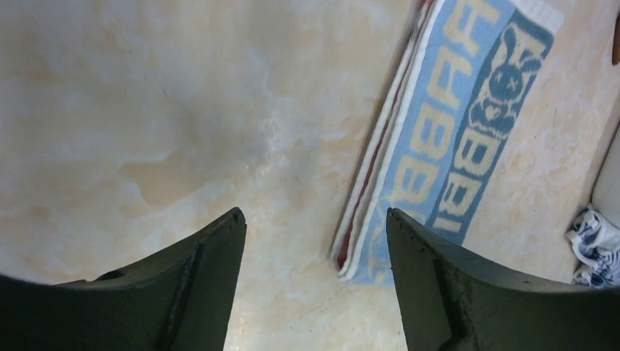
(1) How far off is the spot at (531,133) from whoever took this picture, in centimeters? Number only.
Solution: 34.3
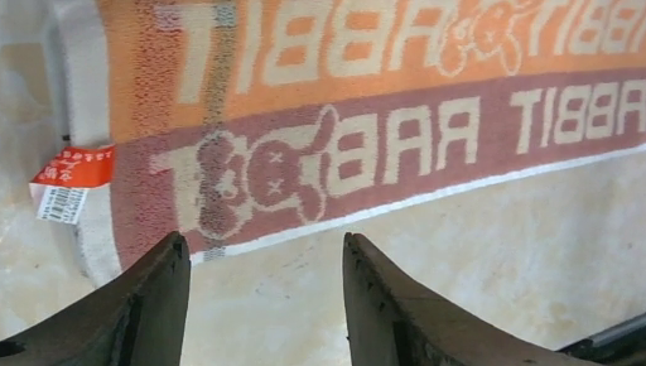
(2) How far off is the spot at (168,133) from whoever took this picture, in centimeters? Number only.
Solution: 22.6
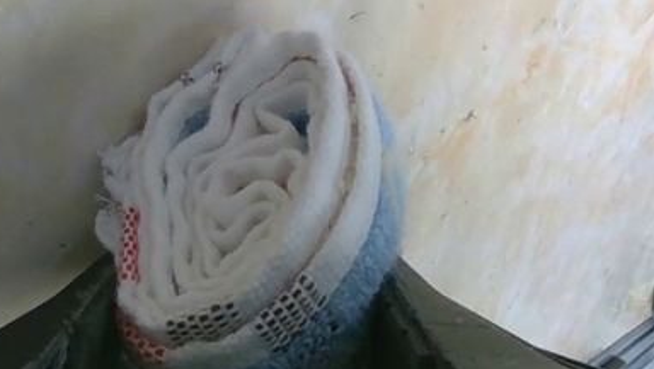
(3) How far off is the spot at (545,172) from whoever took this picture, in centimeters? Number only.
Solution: 32.1
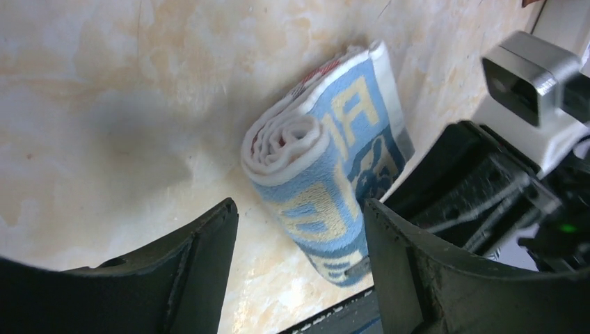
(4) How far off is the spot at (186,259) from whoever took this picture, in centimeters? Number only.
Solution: 8.3
